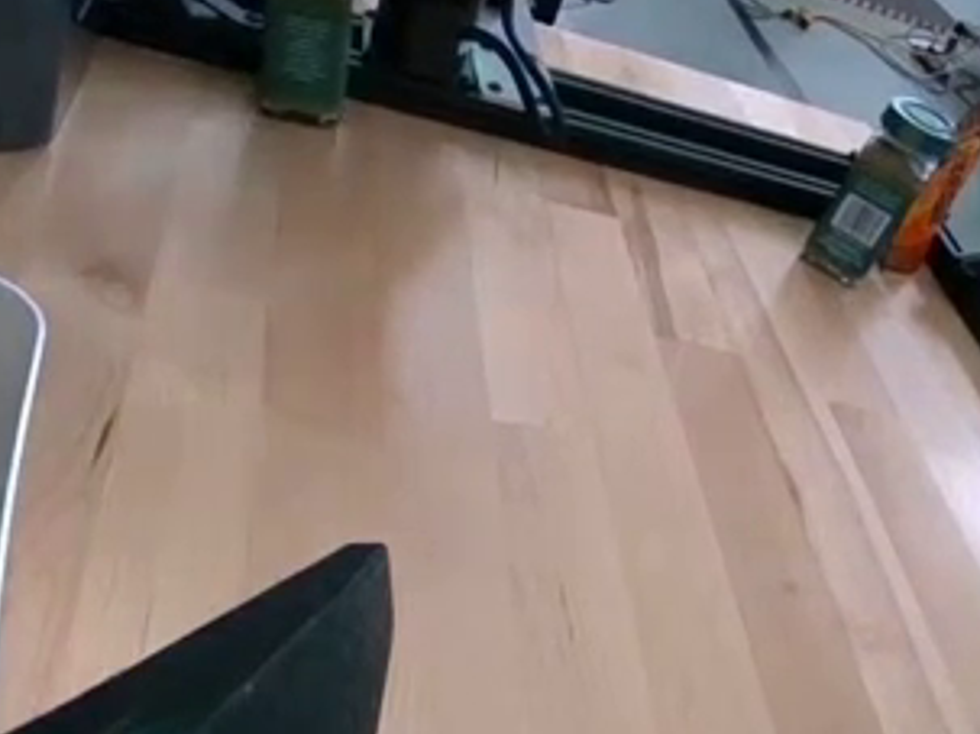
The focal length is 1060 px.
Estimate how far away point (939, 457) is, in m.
0.55
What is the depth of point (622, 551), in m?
0.42
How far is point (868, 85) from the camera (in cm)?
332.8
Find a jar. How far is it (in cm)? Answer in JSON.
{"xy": [900, 156], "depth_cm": 61.6}
